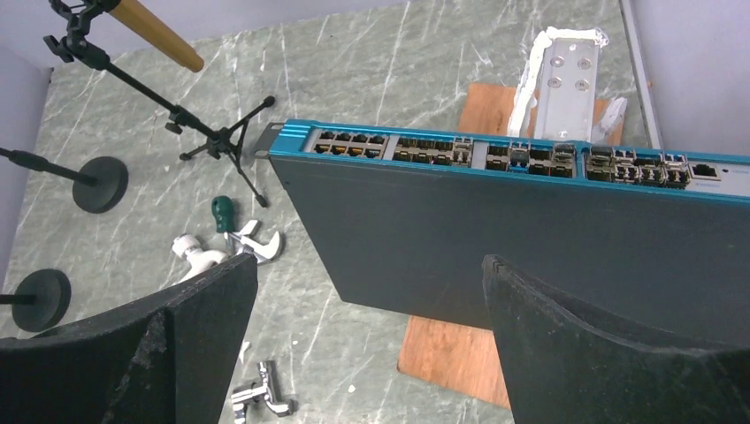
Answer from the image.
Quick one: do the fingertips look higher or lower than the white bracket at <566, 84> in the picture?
In the picture, the fingertips appear lower than the white bracket at <566, 84>.

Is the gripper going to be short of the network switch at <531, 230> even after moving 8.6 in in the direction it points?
no

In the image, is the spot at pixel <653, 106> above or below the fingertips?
The spot at pixel <653, 106> appears above the fingertips in the image.

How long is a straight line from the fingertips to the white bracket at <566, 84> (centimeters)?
Looks like 23.9 cm.

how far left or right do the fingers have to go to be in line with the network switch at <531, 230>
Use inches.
My estimate is 4.8 in to the right.

